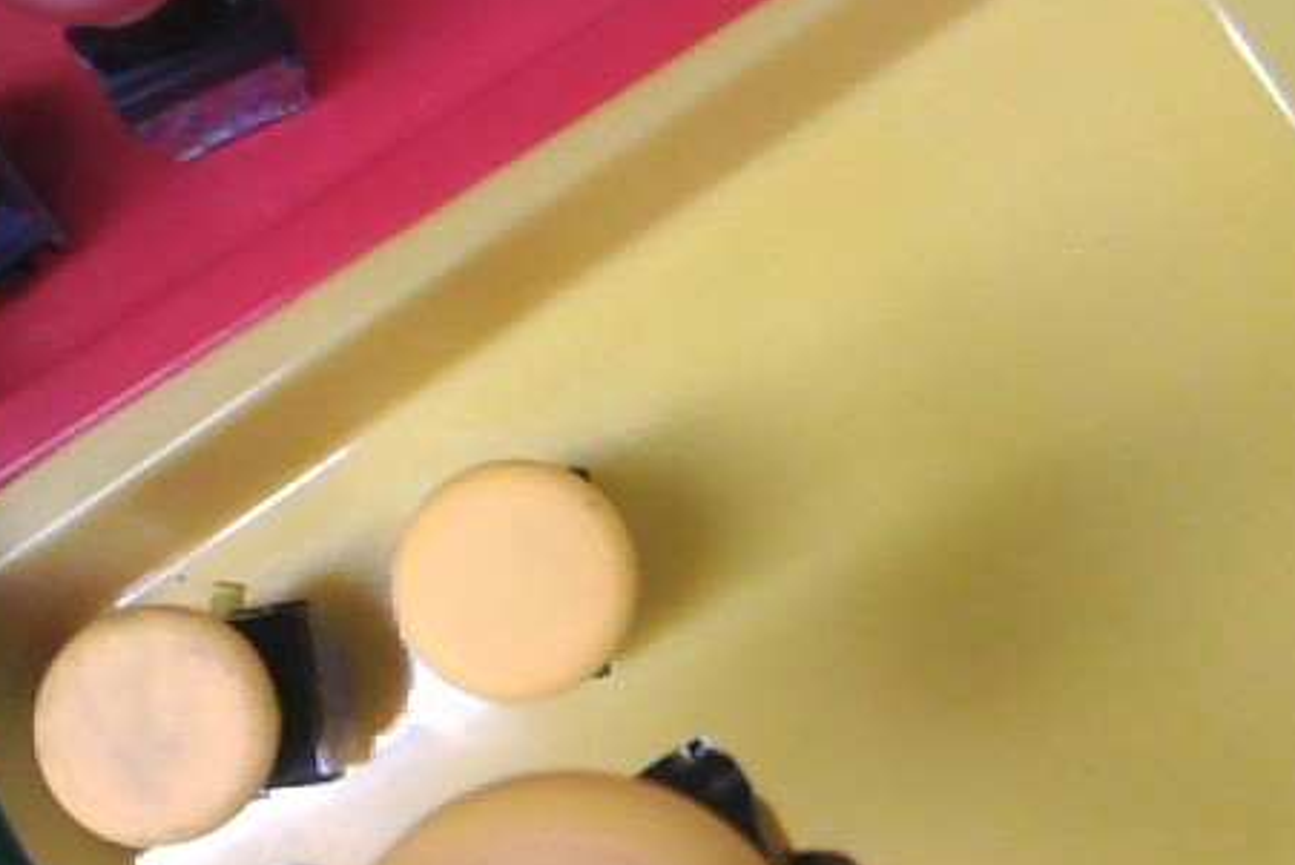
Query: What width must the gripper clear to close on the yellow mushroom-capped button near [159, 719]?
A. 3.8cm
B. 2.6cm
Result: A.
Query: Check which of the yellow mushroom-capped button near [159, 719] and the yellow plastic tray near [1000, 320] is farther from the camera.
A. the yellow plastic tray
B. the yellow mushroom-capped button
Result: A.
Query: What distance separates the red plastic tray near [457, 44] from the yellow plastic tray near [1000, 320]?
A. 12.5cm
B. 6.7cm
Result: A.
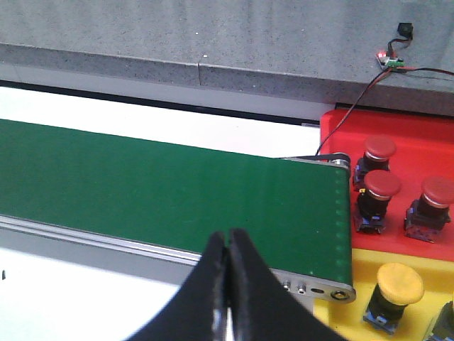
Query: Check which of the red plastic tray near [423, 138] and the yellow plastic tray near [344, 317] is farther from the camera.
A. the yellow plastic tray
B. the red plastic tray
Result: B.
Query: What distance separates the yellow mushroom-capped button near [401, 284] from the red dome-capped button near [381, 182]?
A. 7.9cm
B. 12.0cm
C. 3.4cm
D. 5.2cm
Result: B.
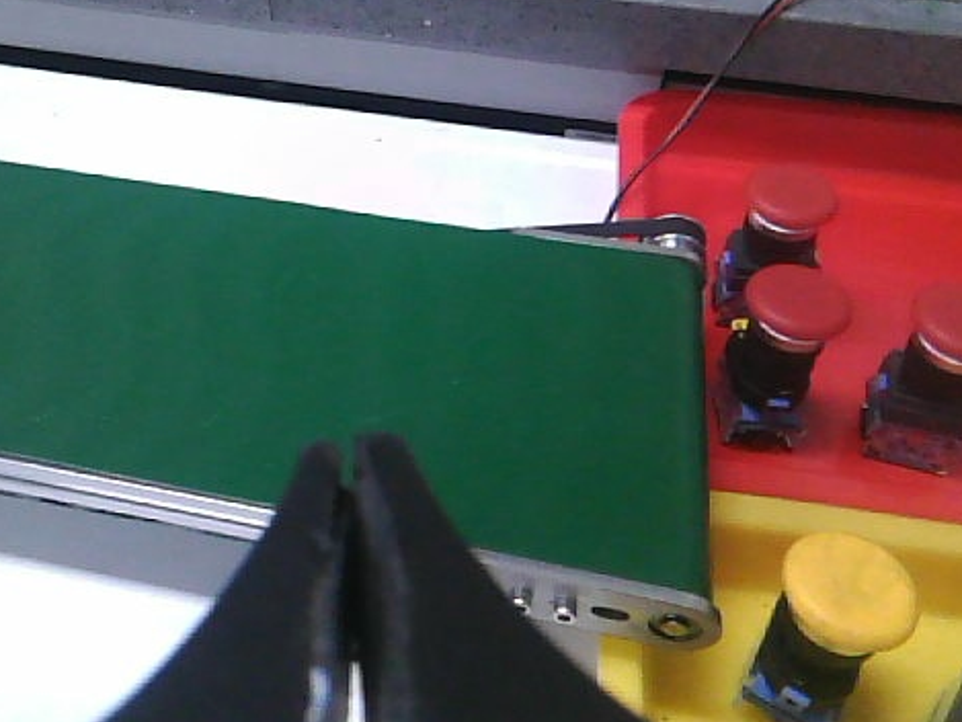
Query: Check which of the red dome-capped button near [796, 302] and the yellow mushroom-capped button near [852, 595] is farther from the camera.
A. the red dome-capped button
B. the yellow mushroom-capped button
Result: A.
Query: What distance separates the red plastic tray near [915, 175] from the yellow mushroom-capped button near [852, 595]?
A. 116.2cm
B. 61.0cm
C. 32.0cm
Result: C.
